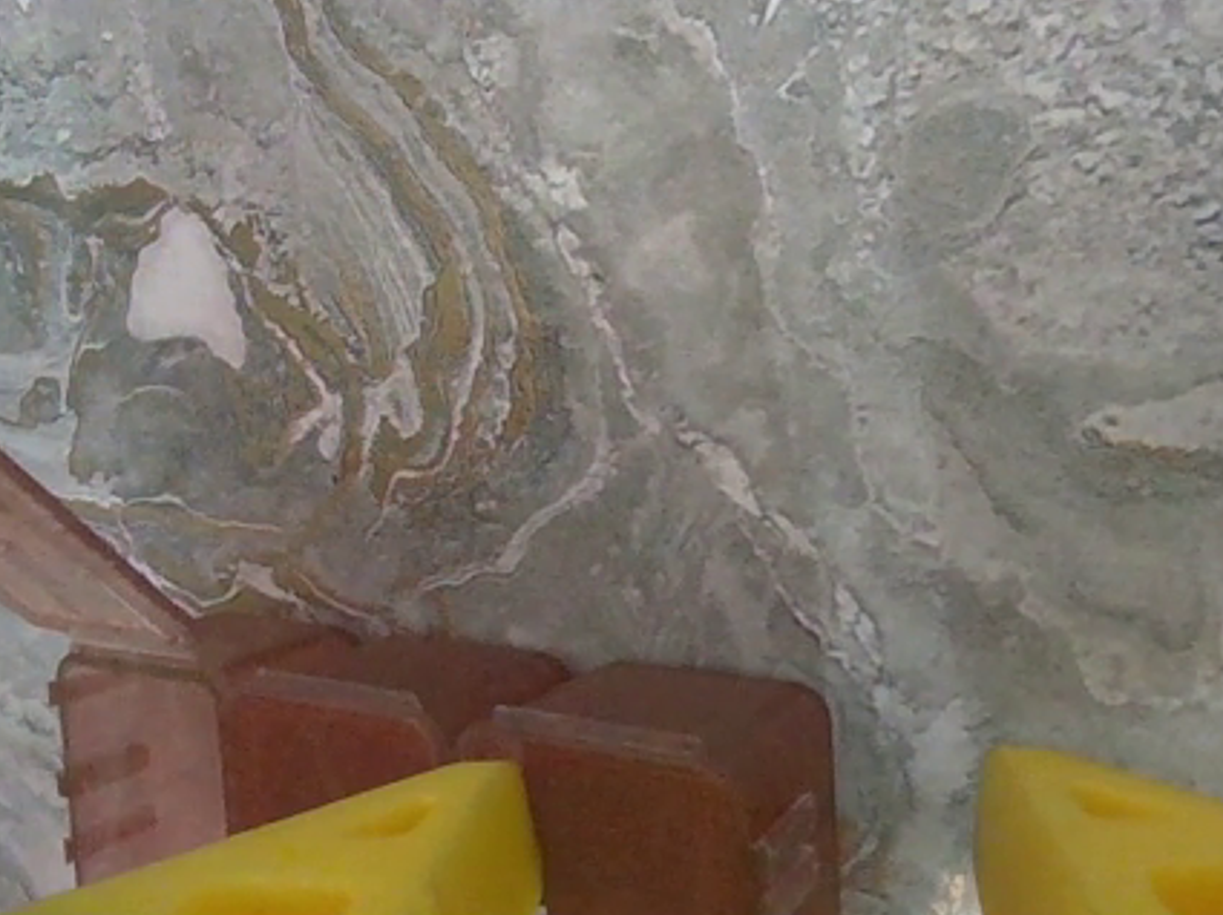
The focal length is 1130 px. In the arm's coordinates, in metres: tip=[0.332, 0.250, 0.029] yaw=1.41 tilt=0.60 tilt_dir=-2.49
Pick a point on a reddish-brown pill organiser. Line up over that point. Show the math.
Reddish-brown pill organiser: pixel (654, 873)
Spot straight below the gripper: (753, 809)
Offset right in the image: about -0.004 m
Offset up in the image: about -0.004 m
Image right, in the arm's axes = (cos(yaw), sin(yaw)) = (cos(1.41), sin(1.41)) = (0.160, 0.987)
Image up, in the arm's axes = (-sin(yaw), cos(yaw)) = (-0.987, 0.160)
Move = offset right * image right + offset up * image up = -0.004 * (0.160, 0.987) + (-0.004) * (-0.987, 0.160) = (0.003, -0.005) m
Target = tip + move = (0.332, 0.250) + (0.003, -0.005) = (0.335, 0.245) m
Length of the move = sqrt(0.003^2 + (-0.005)^2) = 0.006 m
Already lined up (within 0.02 m)? 0.006 < 0.02, so yes
